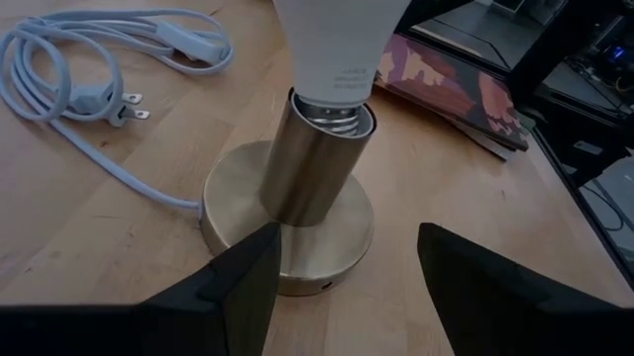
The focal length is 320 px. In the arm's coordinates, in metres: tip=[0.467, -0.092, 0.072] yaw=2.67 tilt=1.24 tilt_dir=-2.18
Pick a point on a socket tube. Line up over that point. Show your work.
Socket tube: at (311, 163)
Spot straight below the gripper: (291, 321)
Offset right in the picture ≈ -0.013 m, ignoring height (the point only appears right of the landing spot because of the viewpoint)
Offset up in the picture ≈ 0.038 m
Picture right, in the arm's axes = (cos(yaw), sin(yaw)) = (cos(2.67), sin(2.67)) = (-0.891, 0.454)
Picture up, in the arm's axes = (-sin(yaw), cos(yaw)) = (-0.454, -0.891)
Move = offset right * picture right + offset up * picture up = -0.013 * (-0.891, 0.454) + 0.038 * (-0.454, -0.891) = (-0.006, -0.040) m
New position = tip + move = (0.467, -0.092) + (-0.006, -0.040) = (0.461, -0.132) m
Length of the move = sqrt((-0.006)^2 + (-0.040)^2) = 0.040 m
Already lined up (within 0.02 m)? 0.040 >= 0.02, so no
